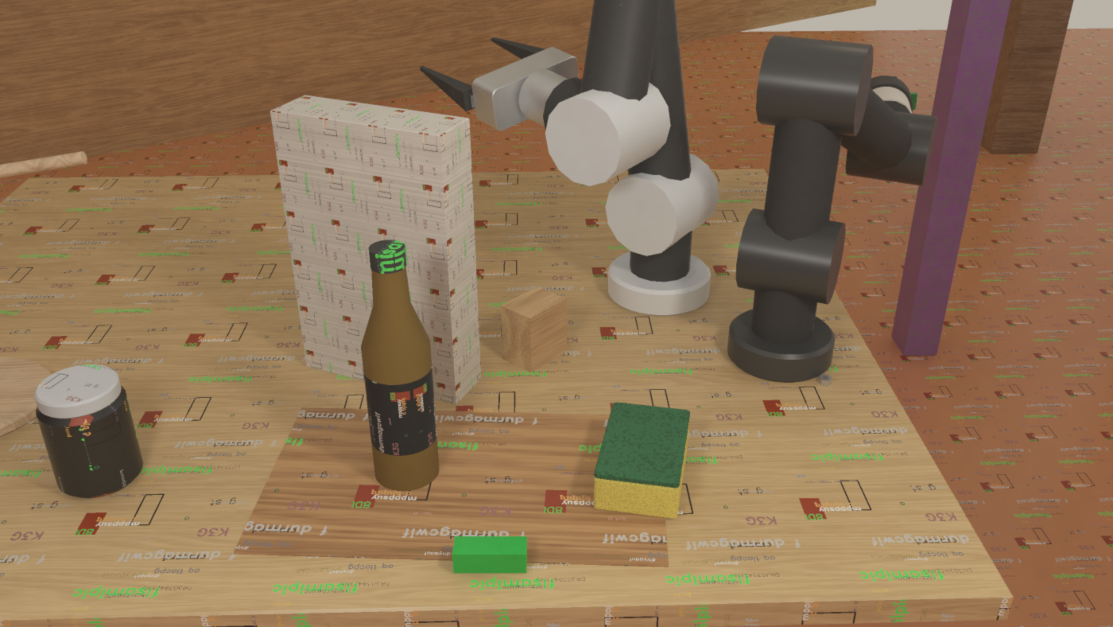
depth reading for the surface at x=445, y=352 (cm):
102.1
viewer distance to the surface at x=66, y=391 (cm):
88.3
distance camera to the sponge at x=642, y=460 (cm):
89.5
